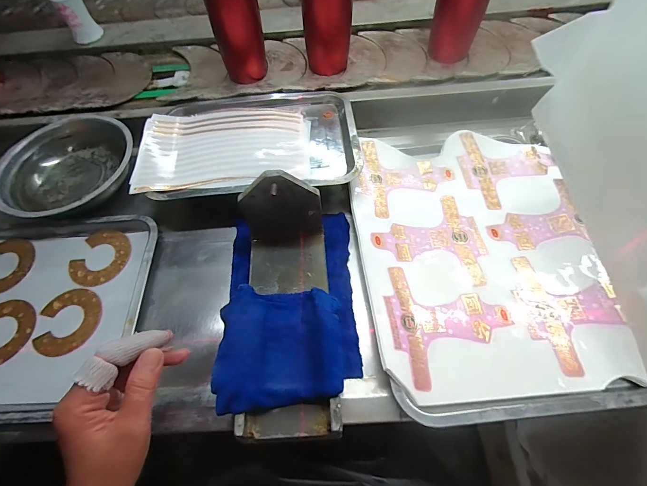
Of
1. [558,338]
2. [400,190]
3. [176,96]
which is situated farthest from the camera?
[176,96]

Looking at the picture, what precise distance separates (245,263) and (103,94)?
0.474m

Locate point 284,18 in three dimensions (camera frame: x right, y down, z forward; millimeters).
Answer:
(-85, -485, 702)

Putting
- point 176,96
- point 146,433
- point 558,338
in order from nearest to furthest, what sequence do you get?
point 146,433
point 558,338
point 176,96

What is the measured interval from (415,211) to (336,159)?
136 mm

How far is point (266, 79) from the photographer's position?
2.034 feet

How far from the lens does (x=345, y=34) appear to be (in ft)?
1.874

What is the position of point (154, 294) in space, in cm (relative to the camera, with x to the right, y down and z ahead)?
(-22.4, 6.8, 44.1)

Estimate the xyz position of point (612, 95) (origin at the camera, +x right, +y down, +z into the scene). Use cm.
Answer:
(25.8, -13.2, 30.2)

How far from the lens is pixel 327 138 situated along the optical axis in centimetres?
50.8

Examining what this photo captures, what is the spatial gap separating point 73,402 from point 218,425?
149mm

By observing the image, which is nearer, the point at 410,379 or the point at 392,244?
the point at 410,379

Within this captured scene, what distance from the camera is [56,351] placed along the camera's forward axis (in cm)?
41.3

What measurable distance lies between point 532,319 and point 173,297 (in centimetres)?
43.9

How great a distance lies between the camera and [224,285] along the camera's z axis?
0.438m

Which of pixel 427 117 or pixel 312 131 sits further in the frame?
pixel 427 117

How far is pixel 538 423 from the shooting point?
870 millimetres

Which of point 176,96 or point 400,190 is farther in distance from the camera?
point 176,96

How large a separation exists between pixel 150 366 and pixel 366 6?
78.0 centimetres

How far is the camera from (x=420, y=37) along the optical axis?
2.217 ft

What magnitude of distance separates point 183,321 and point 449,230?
0.368m

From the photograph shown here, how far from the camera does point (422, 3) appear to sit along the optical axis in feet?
2.259

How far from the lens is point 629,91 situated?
0.954ft
